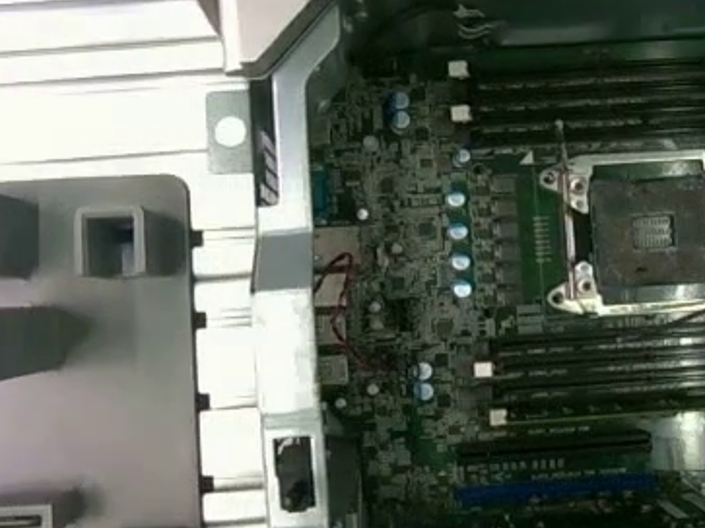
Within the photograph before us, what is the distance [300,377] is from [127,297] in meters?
0.19

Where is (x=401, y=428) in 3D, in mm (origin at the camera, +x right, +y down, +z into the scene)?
(23, 76, 354)

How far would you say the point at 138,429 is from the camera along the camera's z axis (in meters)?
0.37

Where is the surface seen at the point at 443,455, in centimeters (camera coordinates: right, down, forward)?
(4.2, 8.8, 35.3)

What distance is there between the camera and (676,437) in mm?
351

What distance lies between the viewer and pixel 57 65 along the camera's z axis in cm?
38.4

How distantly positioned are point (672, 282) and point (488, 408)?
104 millimetres

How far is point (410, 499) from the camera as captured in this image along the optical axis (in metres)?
0.35

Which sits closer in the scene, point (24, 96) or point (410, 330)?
point (410, 330)

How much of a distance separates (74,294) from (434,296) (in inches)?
6.75

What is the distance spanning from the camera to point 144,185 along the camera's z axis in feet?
1.23

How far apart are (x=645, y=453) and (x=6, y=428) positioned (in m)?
0.30

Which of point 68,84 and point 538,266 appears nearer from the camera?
point 538,266

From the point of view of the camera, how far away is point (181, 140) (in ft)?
1.25

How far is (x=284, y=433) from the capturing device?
0.676 feet

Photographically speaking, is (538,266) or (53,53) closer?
(538,266)

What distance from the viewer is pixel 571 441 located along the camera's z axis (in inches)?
13.81

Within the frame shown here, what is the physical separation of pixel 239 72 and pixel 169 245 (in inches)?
6.59

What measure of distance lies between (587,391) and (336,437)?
4.61 inches

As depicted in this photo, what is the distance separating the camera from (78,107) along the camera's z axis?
1.257ft

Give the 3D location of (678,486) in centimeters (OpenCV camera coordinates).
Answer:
(14.6, 10.0, 33.6)
